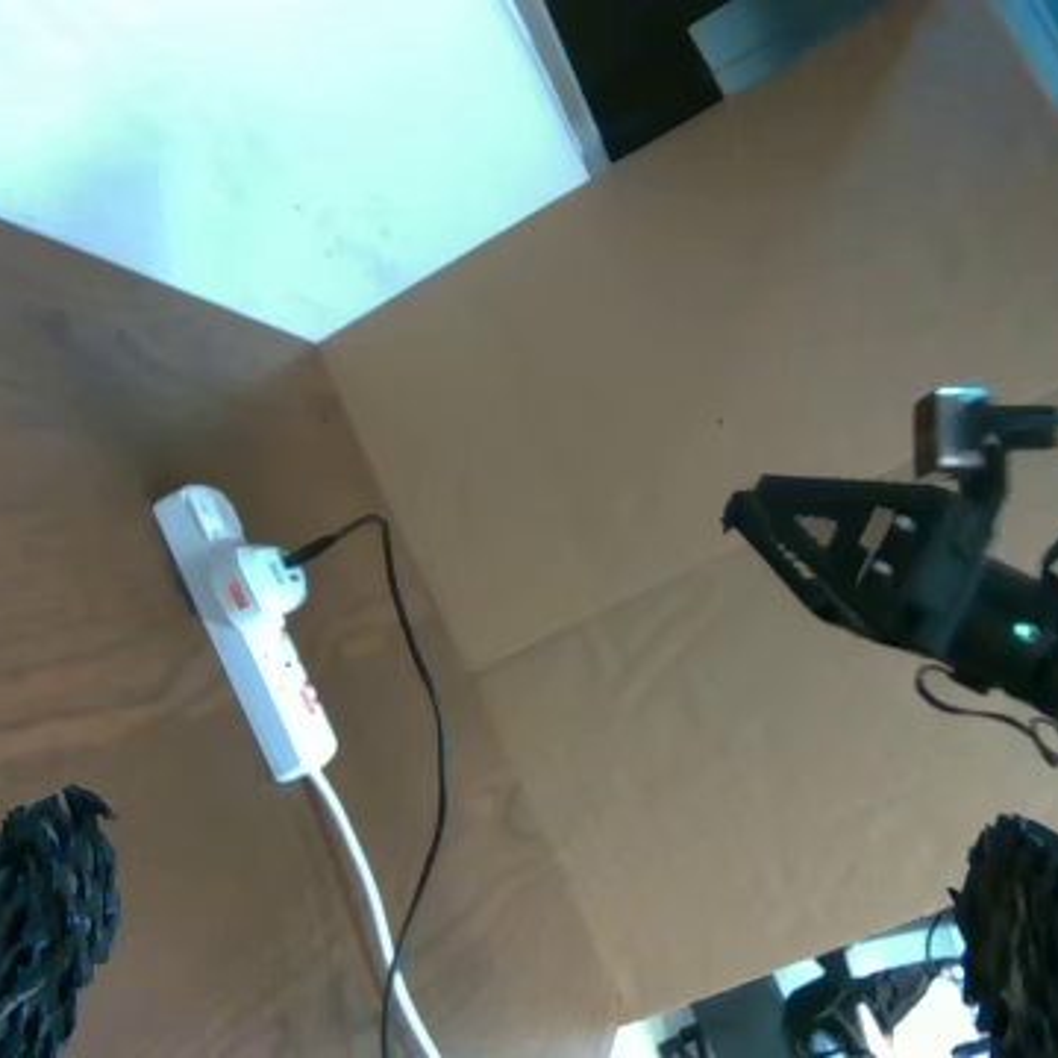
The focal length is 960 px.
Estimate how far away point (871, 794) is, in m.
0.943
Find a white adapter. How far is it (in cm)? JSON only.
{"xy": [245, 586], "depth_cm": 60.9}
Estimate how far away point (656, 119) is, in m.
0.969
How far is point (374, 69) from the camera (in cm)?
67.7
